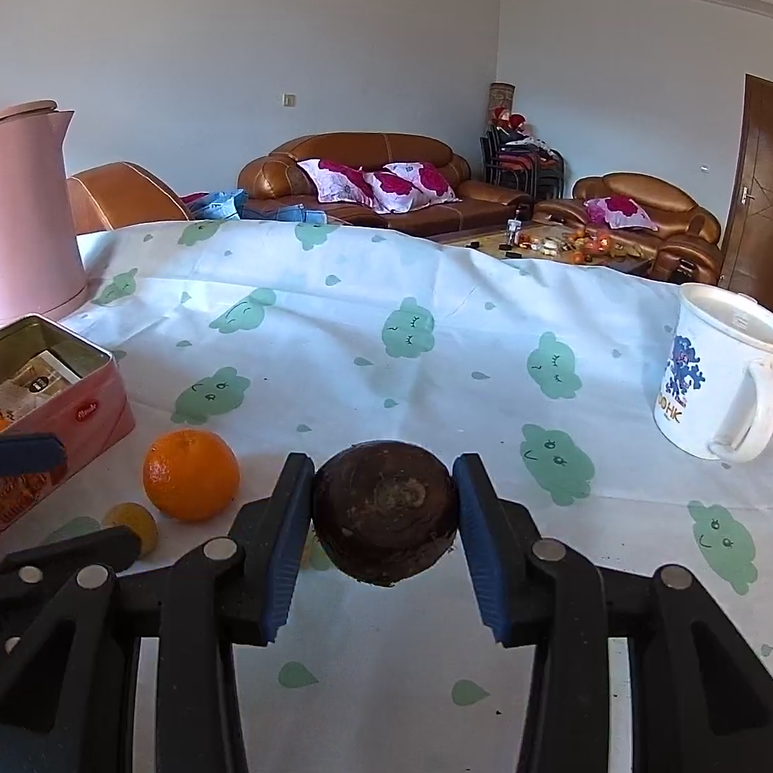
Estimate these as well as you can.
Knock the dark round fruit @ column 384, row 500 into the mug: which way does the mug go on camera, right or left? Answer: Right.
To move the mug closer to the middle of the picture, which way would it have to go, right or left? Answer: Left.
Which would a tape measure from the camera show a bigger reading for, the dark round fruit @ column 384, row 500 or the mug? Answer: The mug.
If you flipped this picture across its vertical axis, on which side of the dark round fruit @ column 384, row 500 would the yellowish fruit @ column 131, row 516 be: left or right? Answer: Right.
